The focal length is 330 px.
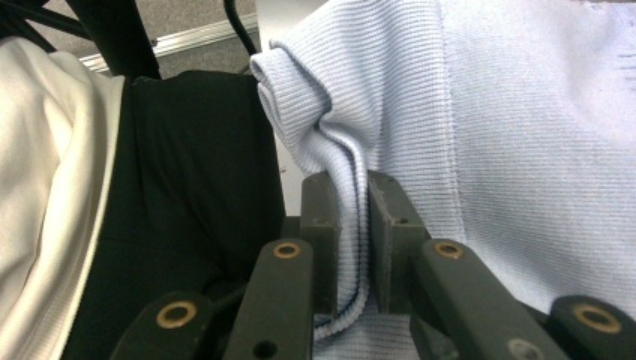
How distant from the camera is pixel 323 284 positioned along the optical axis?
0.271 feet

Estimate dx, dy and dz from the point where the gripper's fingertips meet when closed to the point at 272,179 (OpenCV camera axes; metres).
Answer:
(-0.047, -0.007, 0.163)

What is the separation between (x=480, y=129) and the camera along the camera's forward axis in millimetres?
123

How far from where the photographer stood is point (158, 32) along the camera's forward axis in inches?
49.75

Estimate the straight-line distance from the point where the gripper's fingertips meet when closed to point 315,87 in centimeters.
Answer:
4.0

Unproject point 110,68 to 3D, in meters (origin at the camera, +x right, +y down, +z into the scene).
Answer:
(-0.276, -0.148, 0.432)

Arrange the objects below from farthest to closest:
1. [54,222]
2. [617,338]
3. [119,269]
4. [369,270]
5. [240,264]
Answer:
[240,264] > [119,269] > [54,222] > [369,270] > [617,338]

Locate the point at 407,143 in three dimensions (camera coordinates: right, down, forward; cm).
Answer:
(3.3, -1.3, 12.0)

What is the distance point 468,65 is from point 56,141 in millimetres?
260

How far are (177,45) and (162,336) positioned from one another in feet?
4.431

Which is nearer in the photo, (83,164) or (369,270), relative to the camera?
(369,270)

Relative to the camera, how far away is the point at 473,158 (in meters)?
0.123

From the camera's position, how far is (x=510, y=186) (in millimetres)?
120

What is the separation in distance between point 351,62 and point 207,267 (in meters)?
0.205

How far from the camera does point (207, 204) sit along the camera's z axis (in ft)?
0.876

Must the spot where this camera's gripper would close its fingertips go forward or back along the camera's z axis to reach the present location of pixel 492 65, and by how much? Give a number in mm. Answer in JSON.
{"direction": "forward", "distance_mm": 21}

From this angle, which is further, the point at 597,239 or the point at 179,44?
the point at 179,44

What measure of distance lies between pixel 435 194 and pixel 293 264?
0.230ft

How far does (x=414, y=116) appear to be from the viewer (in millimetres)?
117

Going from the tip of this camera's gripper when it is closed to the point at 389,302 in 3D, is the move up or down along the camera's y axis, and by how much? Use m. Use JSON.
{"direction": "down", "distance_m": 0.025}

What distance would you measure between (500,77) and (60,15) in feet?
4.622

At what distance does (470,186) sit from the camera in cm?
12.4

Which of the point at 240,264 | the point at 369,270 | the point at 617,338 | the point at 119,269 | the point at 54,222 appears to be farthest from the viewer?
the point at 240,264

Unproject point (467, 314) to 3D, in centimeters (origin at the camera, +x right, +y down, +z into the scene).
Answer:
(2.6, 2.3, 5.5)

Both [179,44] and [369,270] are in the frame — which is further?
[179,44]

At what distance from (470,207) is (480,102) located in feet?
0.134

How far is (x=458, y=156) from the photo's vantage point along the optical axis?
0.120 meters
